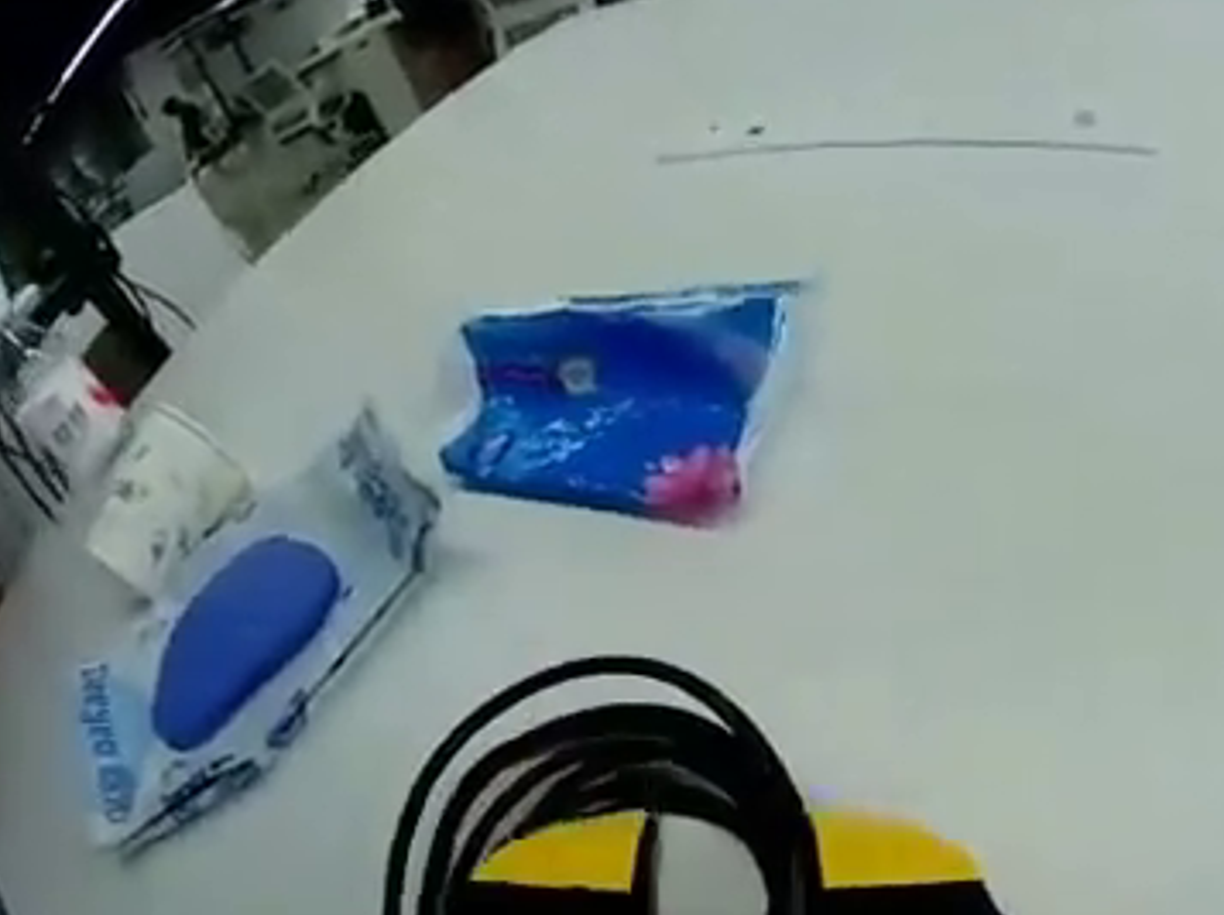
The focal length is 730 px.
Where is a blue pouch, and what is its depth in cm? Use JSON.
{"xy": [622, 399], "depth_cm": 25.3}
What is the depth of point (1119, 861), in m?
0.129
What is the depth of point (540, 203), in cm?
43.2
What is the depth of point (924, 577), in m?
0.193
